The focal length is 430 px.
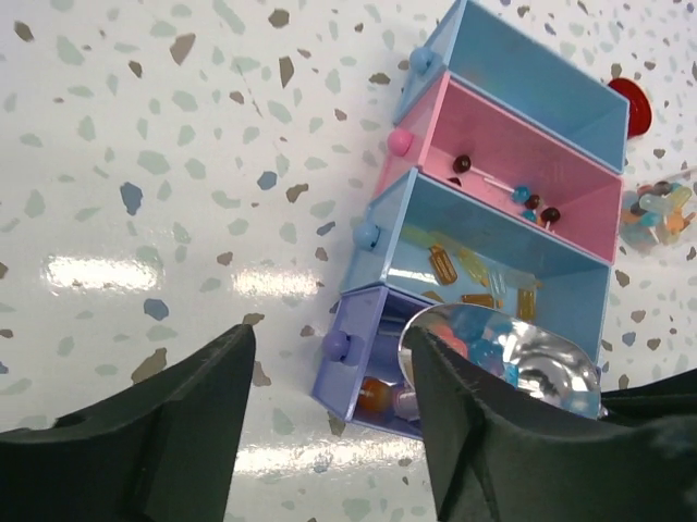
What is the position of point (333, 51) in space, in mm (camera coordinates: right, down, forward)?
(-17, -172, 340)

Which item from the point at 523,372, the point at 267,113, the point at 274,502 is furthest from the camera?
the point at 267,113

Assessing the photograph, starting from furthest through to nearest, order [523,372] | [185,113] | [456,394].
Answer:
[185,113] → [523,372] → [456,394]

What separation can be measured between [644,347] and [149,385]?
0.443 metres

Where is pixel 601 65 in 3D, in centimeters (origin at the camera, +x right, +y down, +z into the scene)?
(26.3, -21.3, 44.9)

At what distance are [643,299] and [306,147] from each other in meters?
0.350

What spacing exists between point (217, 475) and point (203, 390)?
26mm

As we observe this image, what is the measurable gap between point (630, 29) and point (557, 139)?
297 mm

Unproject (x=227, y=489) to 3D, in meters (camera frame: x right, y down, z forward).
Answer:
(-0.035, 0.062, 0.115)

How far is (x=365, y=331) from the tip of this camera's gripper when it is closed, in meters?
0.089

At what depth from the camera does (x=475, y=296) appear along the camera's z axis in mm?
337

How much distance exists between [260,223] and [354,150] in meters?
0.095

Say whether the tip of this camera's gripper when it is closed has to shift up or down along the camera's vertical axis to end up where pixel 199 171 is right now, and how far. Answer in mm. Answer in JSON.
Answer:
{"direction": "up", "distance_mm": 88}

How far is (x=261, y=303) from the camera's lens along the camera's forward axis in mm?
286

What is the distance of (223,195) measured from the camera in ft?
0.951

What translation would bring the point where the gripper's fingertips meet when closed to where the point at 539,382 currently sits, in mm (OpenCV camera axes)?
(106, 38, 75)

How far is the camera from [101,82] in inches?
10.88

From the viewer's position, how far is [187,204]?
0.281 metres

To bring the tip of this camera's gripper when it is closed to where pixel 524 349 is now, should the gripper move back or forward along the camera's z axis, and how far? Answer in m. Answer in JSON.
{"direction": "forward", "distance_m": 0.075}

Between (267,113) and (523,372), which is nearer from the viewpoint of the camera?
(523,372)

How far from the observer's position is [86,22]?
280mm

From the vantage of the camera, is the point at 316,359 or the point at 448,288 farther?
the point at 448,288

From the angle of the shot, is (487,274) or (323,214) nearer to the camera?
(323,214)

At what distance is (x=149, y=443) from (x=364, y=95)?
321mm

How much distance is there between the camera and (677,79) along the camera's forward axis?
49.0 cm

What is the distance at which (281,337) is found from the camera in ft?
0.937

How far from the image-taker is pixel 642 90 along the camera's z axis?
442mm
